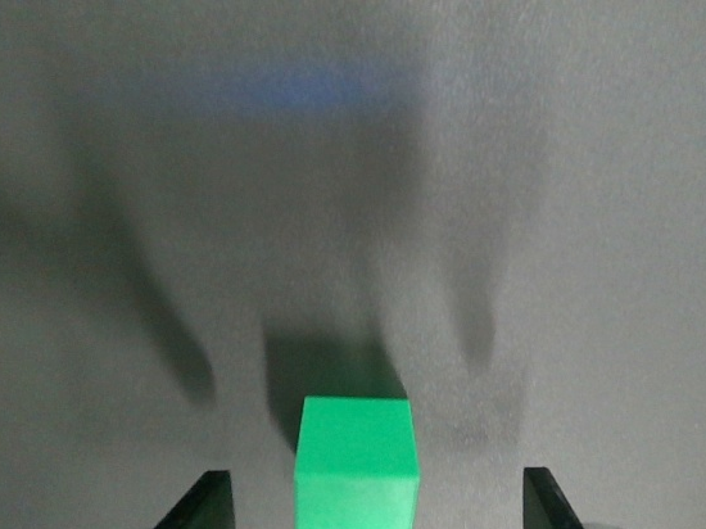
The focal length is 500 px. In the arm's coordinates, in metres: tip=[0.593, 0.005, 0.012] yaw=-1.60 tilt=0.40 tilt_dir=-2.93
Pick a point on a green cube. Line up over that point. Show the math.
Green cube: at (357, 456)
Where the gripper would land: (379, 501)
Offset right in the picture ≈ -0.005 m
Offset up in the picture ≈ 0.030 m
Picture right, in the arm's axes = (cos(yaw), sin(yaw)) = (cos(-1.60), sin(-1.60)) = (-0.029, -1.000)
Picture up, in the arm's axes = (-sin(yaw), cos(yaw)) = (1.000, -0.029)
Move = offset right × picture right + offset up × picture up = -0.005 × (-0.029, -1.000) + 0.030 × (1.000, -0.029) = (0.030, 0.004) m
Goal = tip + move = (0.593, 0.005) + (0.030, 0.004) = (0.623, 0.009) m
Length of the move = √(0.030² + 0.004²) = 0.030 m
Lined up to begin with (within 0.02 m)? 0.030 ≥ 0.02, so no
